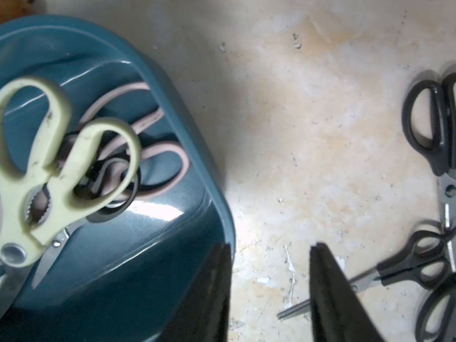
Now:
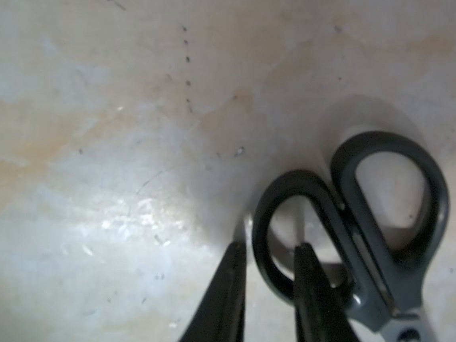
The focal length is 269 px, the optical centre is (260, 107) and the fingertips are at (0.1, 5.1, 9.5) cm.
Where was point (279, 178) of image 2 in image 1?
[419, 82]
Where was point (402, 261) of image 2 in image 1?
out of view
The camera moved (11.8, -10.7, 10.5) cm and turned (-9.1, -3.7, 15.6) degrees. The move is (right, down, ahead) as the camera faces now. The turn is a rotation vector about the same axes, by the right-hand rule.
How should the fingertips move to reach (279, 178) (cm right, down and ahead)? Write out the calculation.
Same point in image 1: (419, 82)
Lens distortion: small
With the camera's turn undone = (419, 82) rotated by (9.1, 3.7, -15.6) degrees = (431, -12)
Parallax in y = -12 - 178 = -190 px
Pixels from centre = -12 - 107 = -119 px
Depth = (focal length * move down - pixels from centre * move ahead) / parallax = (269 * (-10.7) - (-119) * 10.5) / (-190) = (-2878.3 - (-1249.5)) / (-190) = -1628.8 / (-190) = 8.6 cm
Right of the camera: about 0.6 cm
Down from the camera: about 2.1 cm
From the fingertips = (right, down, depth) - fingertips = (0.6, 2.1, 8.6) - (0.1, 5.1, 9.5) = (0.5, -3.0, -0.9) cm
Would the fingertips close on that exact spot? no
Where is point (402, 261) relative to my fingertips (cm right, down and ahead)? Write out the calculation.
Same point in image 1: out of view, so can't triangulate
Depth: about 10.1 cm
Right of the camera: about 5.3 cm
Down from the camera: about 5.4 cm
From the fingertips = (right, down, depth) - fingertips = (5.3, 5.4, 10.1) - (0.1, 5.1, 9.5) = (5.2, 0.3, 0.6) cm
Would the fingertips close on that exact spot? no
